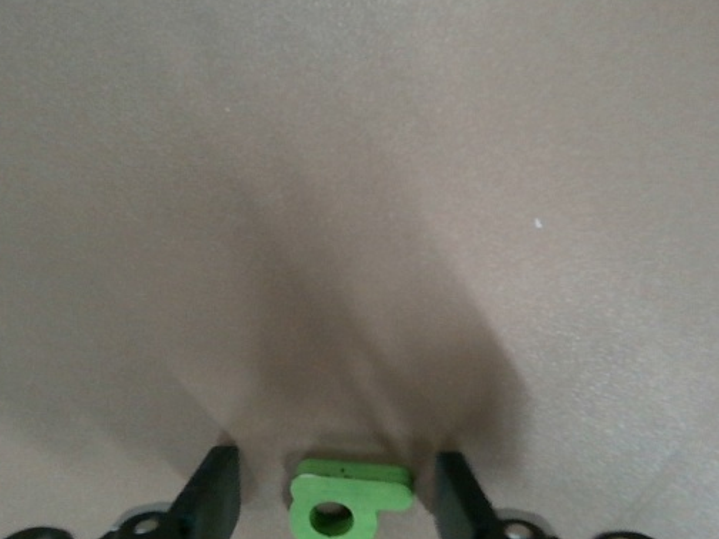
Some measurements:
### What's the depth to the small green letter near (345, 512)? In centimetres, please. Roughly is fine.
About 15 cm.

### What's the depth to pixel (442, 194)? In centimetres, please. Roughly is fine.
About 14 cm.

### What's the depth to pixel (63, 275)? In centimetres, please. Roughly is fine.
About 14 cm.

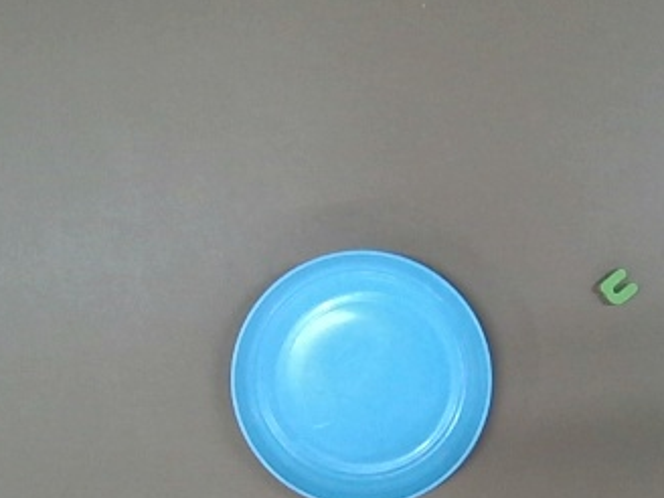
### What's the depth to pixel (304, 330)? In centimetres, please. Roughly is fine.
About 62 cm.

### What's the depth to the blue plate near (363, 379)? In centimetres, please. Roughly is fine.
About 61 cm.

### What's the depth to pixel (128, 436)? In centimetres, please. Roughly is fine.
About 63 cm.

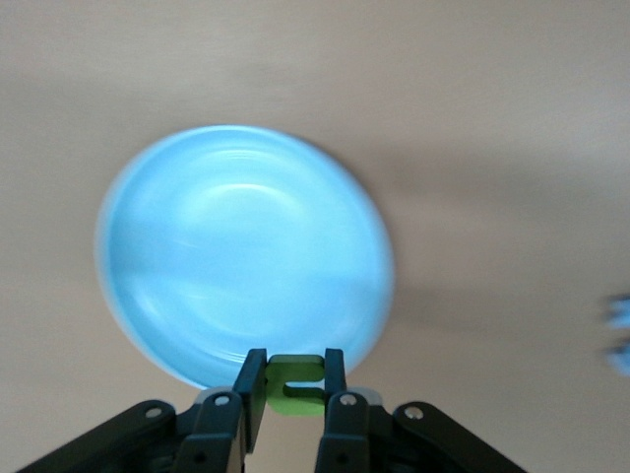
### What's the depth to pixel (602, 56)? In centimetres, please. Roughly is fine.
About 22 cm.

### What's the depth to pixel (458, 317)? In centimetres, please. Roughly is fine.
About 28 cm.

### What's the depth to the green letter near (295, 369)? In centimetres, please. Roughly is fine.
About 15 cm.

